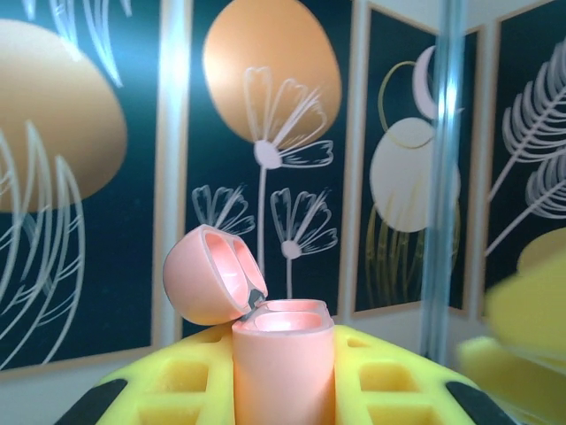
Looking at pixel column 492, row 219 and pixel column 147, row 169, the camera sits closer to pixel column 147, row 169.
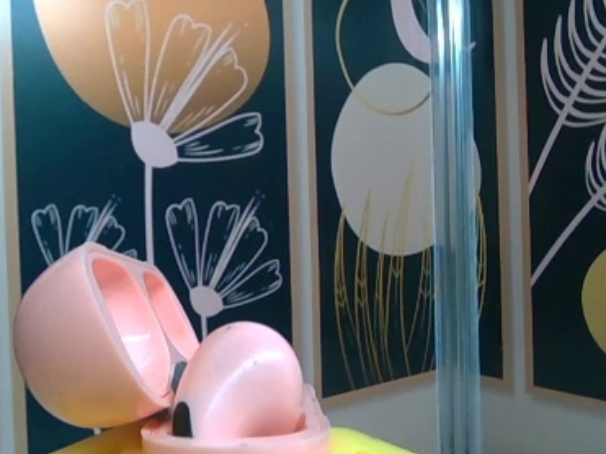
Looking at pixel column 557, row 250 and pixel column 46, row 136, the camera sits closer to pixel column 46, row 136.
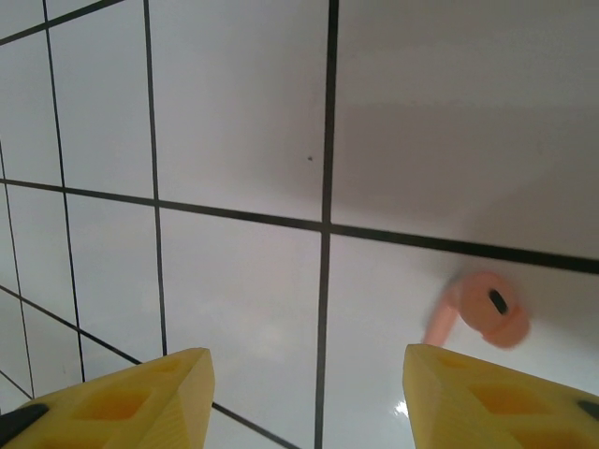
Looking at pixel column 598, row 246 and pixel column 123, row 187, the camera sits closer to pixel column 598, row 246.
